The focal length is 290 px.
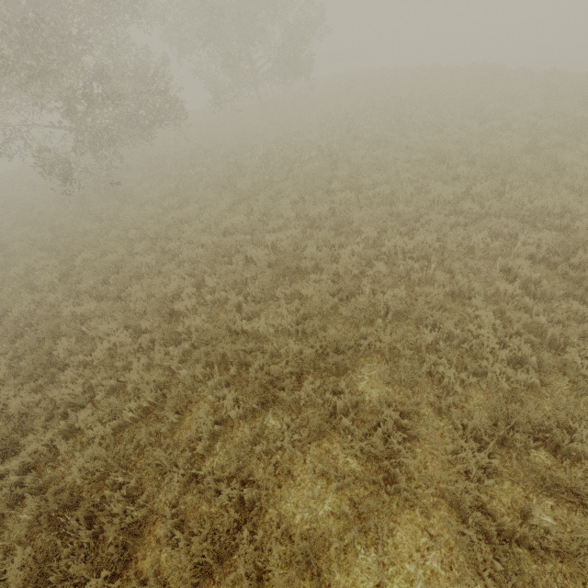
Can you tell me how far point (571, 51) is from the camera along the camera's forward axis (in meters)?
20.8

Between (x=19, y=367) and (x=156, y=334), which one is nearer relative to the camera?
(x=156, y=334)

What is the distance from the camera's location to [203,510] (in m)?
4.01

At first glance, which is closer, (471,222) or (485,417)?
(485,417)

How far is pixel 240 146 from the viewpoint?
54.7ft

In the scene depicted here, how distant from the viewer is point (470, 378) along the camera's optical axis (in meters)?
4.20

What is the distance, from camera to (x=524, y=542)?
3113 millimetres

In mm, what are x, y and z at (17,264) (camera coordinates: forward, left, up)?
(10250, 9625, 1041)

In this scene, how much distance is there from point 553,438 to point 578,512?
74 cm

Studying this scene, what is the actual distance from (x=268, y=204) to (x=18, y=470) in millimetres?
8342

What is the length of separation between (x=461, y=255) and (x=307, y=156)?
28.2 ft

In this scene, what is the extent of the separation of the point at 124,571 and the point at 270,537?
6.28 feet

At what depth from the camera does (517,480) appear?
3527mm

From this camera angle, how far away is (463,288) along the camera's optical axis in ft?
18.6

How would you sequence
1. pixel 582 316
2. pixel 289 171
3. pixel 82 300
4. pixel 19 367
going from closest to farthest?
pixel 582 316 → pixel 19 367 → pixel 82 300 → pixel 289 171

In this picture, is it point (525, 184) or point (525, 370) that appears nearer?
point (525, 370)

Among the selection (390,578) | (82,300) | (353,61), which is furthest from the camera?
(353,61)

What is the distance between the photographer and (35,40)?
11.3 m

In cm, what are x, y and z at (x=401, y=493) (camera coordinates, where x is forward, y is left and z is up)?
(365, -133, -248)

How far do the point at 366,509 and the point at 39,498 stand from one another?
4.72 meters

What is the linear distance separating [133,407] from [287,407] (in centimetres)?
265

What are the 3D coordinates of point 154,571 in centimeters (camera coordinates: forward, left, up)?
(356, 168, -335)

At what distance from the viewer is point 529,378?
4102 mm
